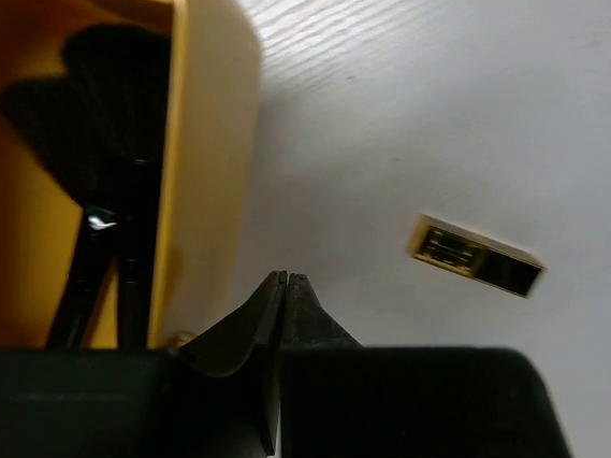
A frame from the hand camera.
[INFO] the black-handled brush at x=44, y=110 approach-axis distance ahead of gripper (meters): 0.038
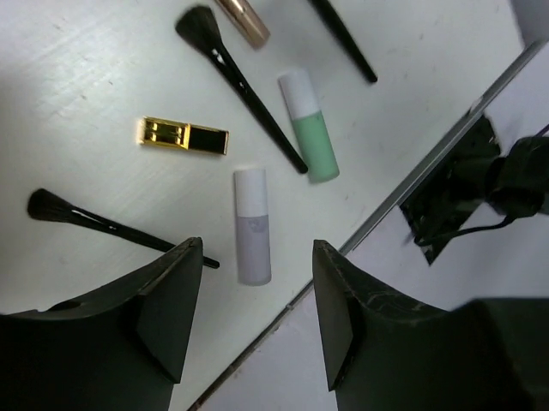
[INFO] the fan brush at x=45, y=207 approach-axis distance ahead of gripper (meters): 0.087
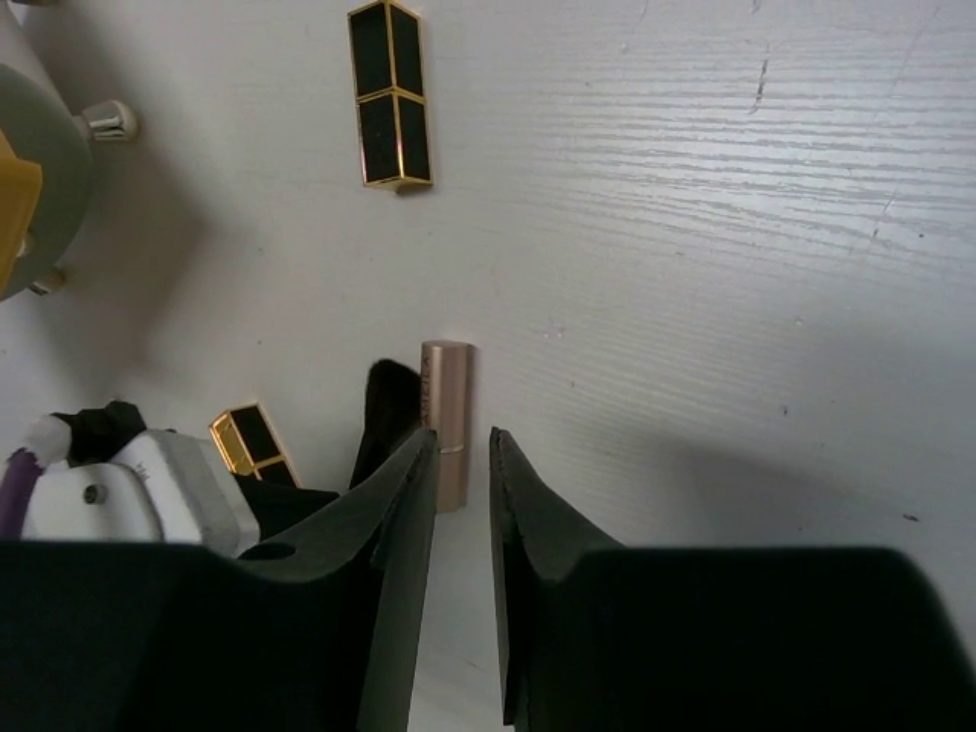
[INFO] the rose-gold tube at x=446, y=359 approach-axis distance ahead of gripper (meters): 0.092
